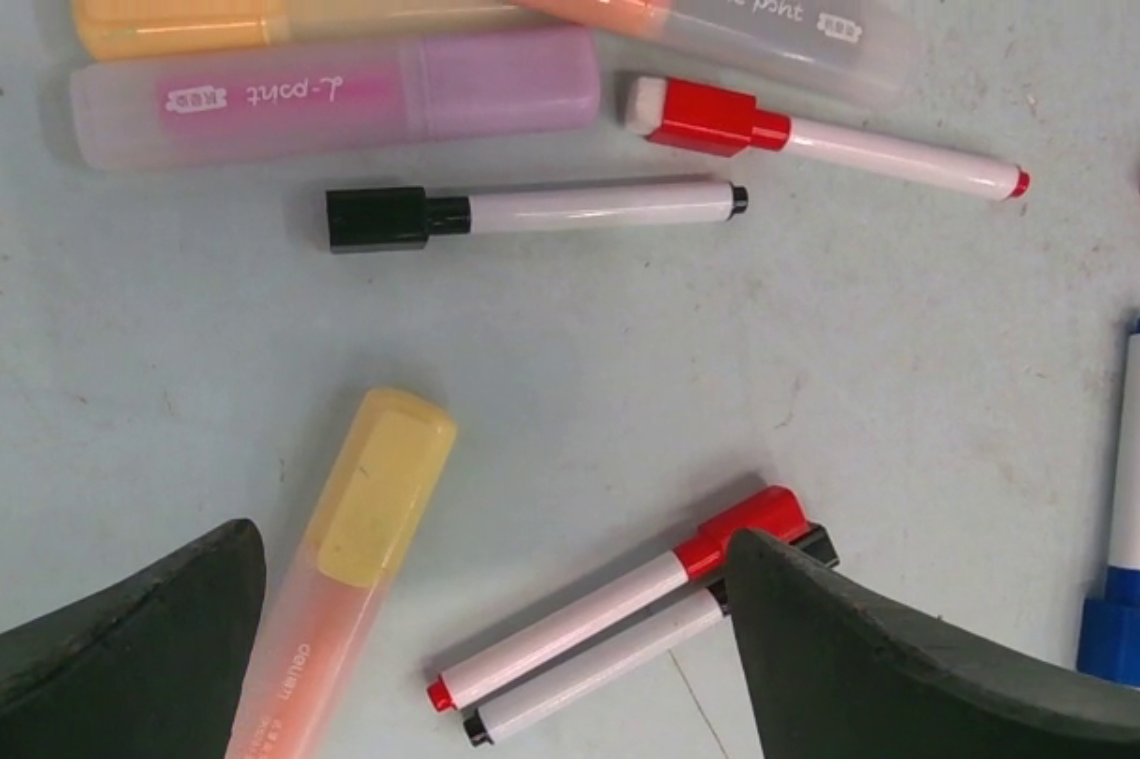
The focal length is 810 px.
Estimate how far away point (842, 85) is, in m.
0.202
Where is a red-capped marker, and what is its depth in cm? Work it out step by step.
Location: (557, 632)
Edge pixels: (428, 692), (800, 505)
Size in pixels = √((800 − 428)² + (692 − 505)²) = 416 px
Real size ≈ 10.5 cm
Distance from the camera = focal length × real size ÷ size in pixels = 810 × 10.5 ÷ 416 = 20.4 cm
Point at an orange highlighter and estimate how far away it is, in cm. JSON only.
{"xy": [381, 482], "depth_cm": 18.6}
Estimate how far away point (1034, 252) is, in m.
0.224
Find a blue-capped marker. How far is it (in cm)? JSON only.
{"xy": [1116, 619], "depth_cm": 22.5}
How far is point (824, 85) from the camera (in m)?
0.203
